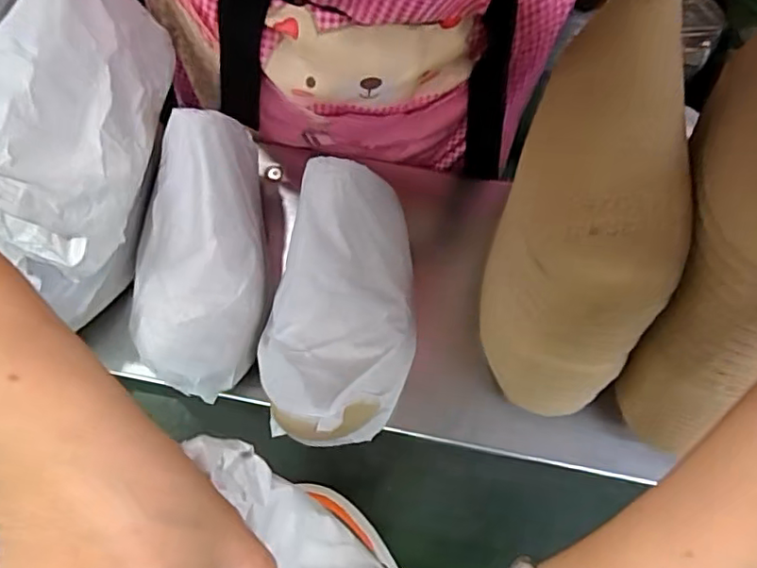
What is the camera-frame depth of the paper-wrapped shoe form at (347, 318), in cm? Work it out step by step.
Edge pixels: (374, 172), (303, 444)
True size across the line of sight ~ 20.3 cm
Size in pixels = sqrt((374 - 303)**2 + (444 - 172)**2) = 281 px
Focal length ~ 600 px
Depth = focal length * true size / size in pixels = 600 * 20.3 / 281 = 43.3 cm
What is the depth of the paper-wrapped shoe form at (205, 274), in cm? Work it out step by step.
Edge pixels: (229, 118), (187, 395)
True size across the line of sight ~ 21.0 cm
Size in pixels = sqrt((229 - 187)**2 + (395 - 118)**2) = 280 px
Depth = focal length * true size / size in pixels = 600 * 21.0 / 280 = 45.0 cm
